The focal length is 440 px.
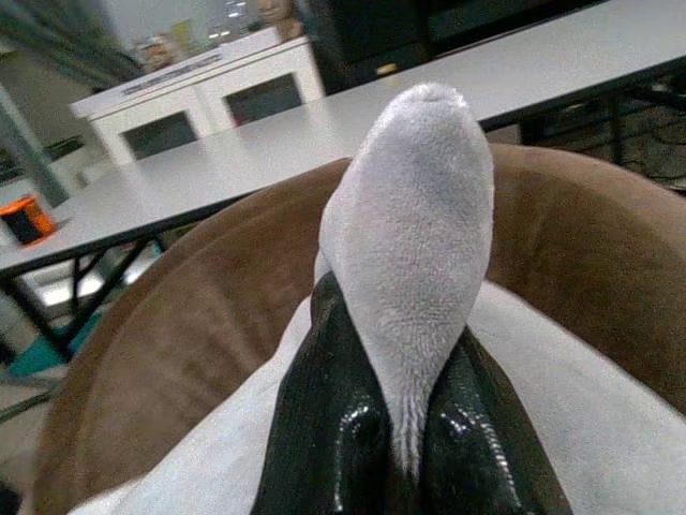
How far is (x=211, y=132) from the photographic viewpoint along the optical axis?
1247mm

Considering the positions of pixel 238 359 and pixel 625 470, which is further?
pixel 238 359

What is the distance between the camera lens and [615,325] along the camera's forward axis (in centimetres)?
44.3

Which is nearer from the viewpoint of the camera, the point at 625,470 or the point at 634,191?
the point at 625,470

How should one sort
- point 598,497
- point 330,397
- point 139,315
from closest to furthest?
point 330,397
point 598,497
point 139,315

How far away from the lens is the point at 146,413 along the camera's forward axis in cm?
51.5

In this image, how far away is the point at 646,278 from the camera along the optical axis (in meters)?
0.42

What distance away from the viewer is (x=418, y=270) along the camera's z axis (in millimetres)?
64

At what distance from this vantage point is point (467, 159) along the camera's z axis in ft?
0.22

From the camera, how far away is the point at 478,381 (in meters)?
0.06

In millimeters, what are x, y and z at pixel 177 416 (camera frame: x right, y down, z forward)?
(-205, 199, 535)

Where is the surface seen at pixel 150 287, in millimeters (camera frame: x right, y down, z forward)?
(-262, 44, 588)

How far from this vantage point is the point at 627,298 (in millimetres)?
434

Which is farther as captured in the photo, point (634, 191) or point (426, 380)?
point (634, 191)

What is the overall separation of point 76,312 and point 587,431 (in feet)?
3.83

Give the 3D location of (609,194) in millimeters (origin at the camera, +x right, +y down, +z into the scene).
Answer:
(290, -65, 475)

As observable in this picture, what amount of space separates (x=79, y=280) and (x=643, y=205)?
1062 mm

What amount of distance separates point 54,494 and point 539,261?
1.901 ft

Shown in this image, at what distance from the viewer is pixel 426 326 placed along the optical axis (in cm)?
6.2

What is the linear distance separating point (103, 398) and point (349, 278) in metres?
0.54

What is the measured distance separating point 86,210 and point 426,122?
1.08 metres

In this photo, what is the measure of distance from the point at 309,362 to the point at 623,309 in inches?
18.61

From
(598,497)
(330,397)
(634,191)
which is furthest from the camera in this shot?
(634,191)
